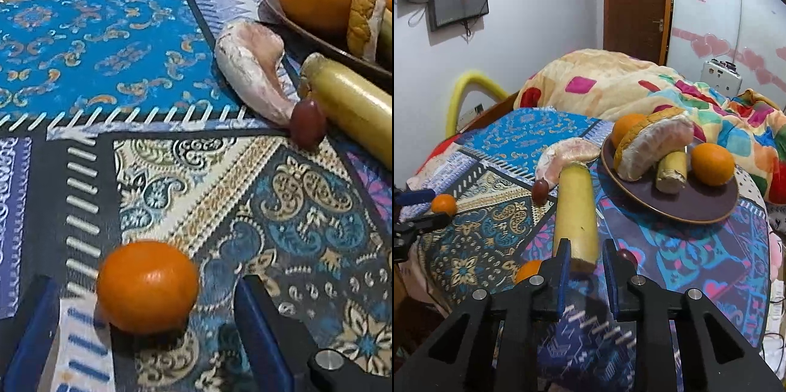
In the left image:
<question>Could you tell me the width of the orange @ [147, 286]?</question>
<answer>approximately 3.3cm</answer>
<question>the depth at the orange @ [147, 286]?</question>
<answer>approximately 11.5cm</answer>
